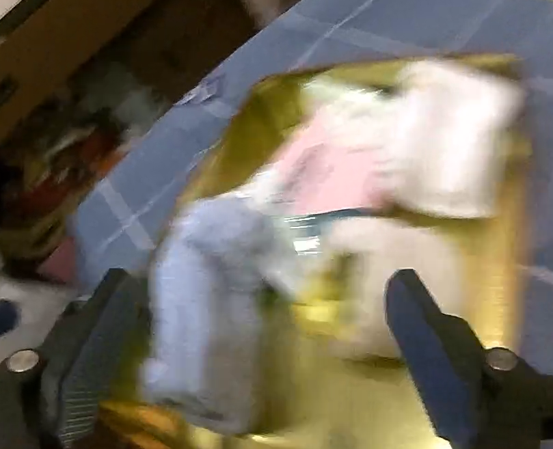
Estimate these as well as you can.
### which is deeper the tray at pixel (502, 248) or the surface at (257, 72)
the surface at (257, 72)

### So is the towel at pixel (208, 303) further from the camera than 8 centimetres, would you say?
yes

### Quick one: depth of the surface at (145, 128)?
105.2 centimetres

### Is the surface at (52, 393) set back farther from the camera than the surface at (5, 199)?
no

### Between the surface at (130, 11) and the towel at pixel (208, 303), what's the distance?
74.6 centimetres

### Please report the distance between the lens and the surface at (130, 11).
71.8 centimetres

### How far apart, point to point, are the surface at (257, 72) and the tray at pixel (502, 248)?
27.9 centimetres

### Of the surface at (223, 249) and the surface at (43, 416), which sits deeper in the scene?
the surface at (223, 249)

